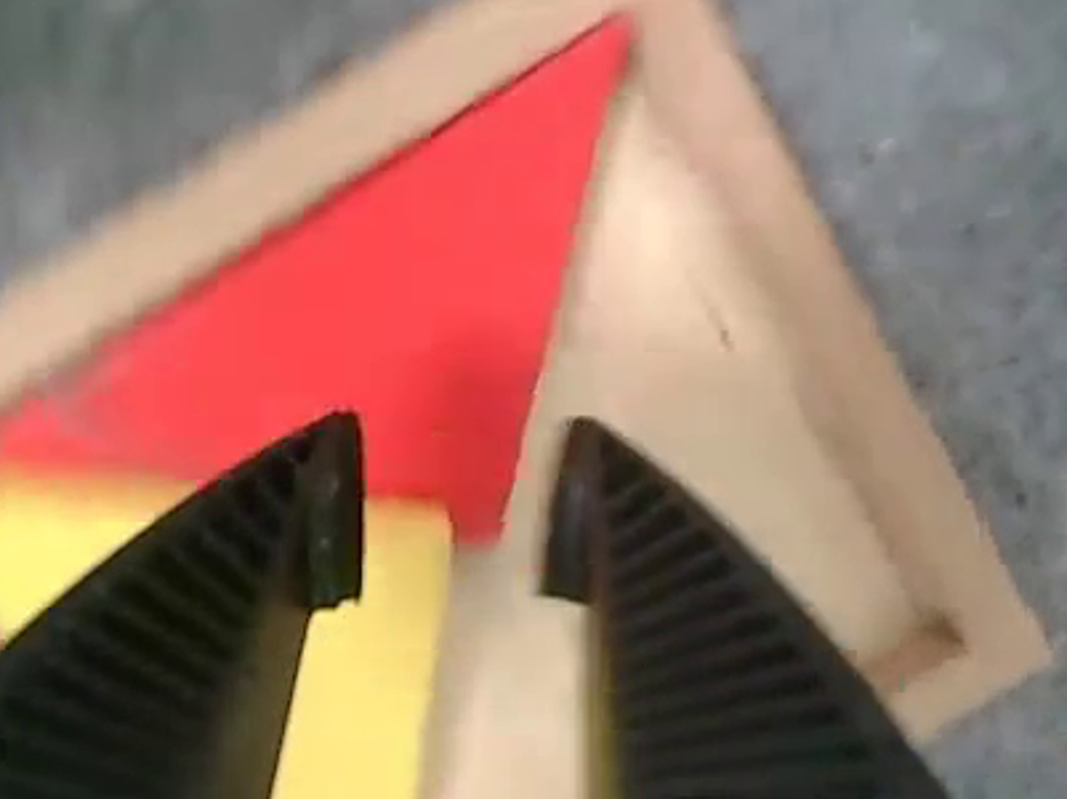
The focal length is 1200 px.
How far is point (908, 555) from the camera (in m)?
0.17
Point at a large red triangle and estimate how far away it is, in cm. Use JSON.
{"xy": [397, 307], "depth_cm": 15.1}
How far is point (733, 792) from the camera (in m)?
0.08
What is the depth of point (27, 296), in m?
0.15
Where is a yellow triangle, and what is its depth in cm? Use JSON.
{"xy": [1, 544], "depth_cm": 15.1}
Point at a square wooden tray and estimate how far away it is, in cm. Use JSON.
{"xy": [717, 334], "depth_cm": 16.4}
